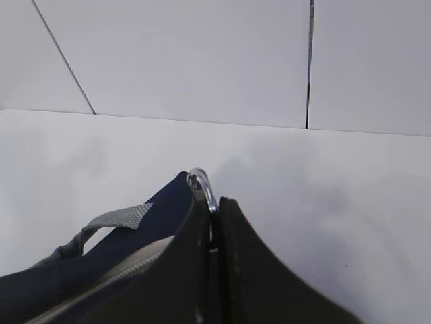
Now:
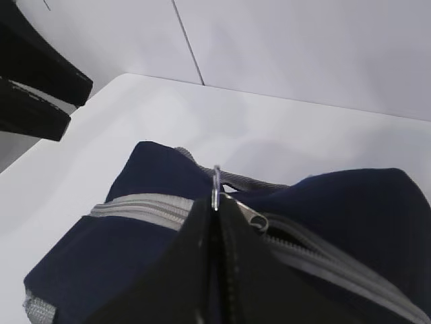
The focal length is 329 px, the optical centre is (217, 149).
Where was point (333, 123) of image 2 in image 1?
[210, 141]
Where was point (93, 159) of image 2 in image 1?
out of view
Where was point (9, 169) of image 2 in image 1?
out of view
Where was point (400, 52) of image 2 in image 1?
[249, 77]
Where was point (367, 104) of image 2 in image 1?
[234, 122]
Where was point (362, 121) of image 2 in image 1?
[232, 136]
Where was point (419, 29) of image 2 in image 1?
[258, 59]
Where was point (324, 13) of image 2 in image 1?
[185, 49]
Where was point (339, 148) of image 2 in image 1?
[217, 162]
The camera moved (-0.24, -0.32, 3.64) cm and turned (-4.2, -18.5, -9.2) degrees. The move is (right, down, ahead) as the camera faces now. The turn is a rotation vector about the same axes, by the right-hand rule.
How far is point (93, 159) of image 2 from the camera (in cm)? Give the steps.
In image 1: out of view, so can't triangulate
Estimated depth ~ 58.9 cm
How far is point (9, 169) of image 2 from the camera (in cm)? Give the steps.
In image 1: out of view, so can't triangulate
Estimated depth ~ 65.0 cm
